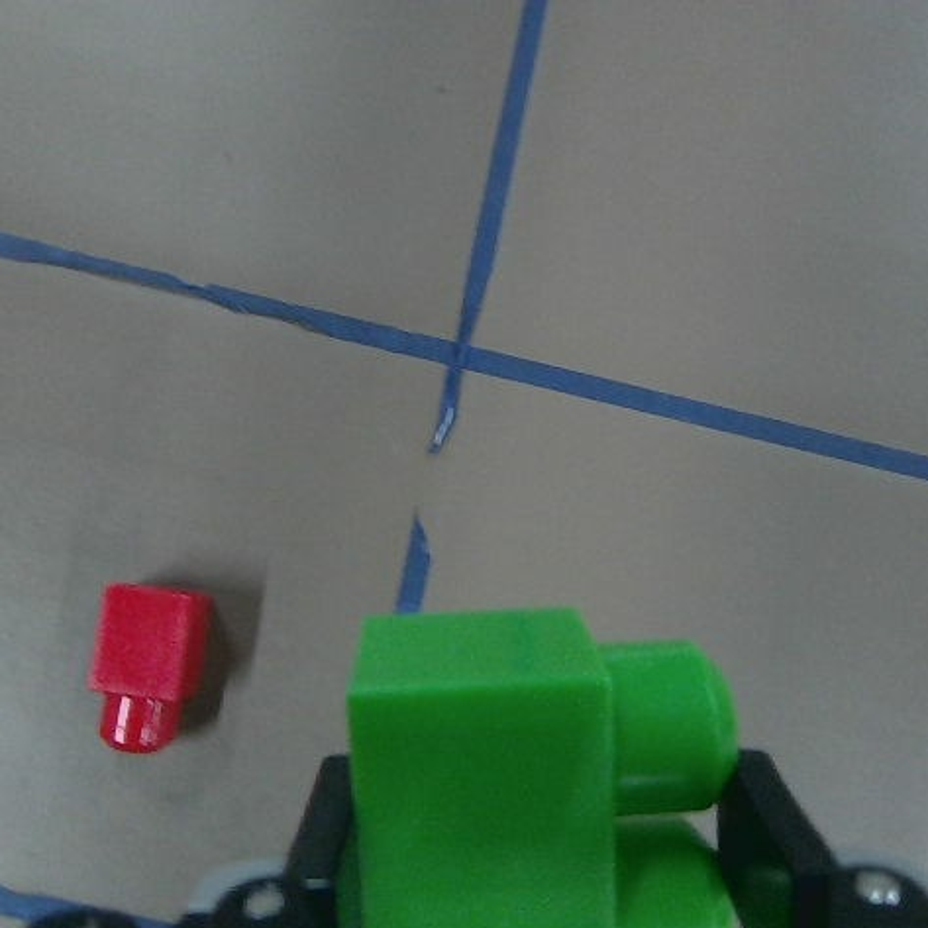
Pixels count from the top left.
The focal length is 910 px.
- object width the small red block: 3.6 cm
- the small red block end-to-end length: 5.8 cm
